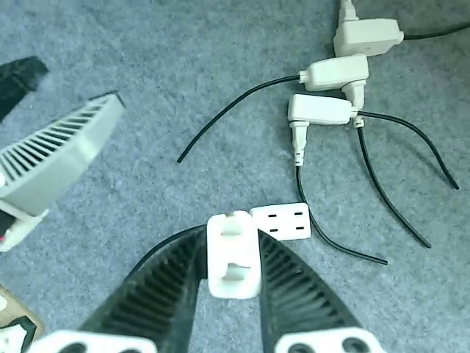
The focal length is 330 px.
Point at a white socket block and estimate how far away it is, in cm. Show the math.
Pixel: (233, 261)
Endpoints: (232, 213), (235, 298)
Apparent size = √((235 − 232)² + (298 − 213)²) = 85 px
Real size ≈ 2.7 cm
Distance = focal length × real size / apparent size = 330 × 2.7 / 85 = 10.5 cm
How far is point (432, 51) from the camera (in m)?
0.314
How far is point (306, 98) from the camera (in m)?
0.270
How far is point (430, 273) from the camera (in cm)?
30.1
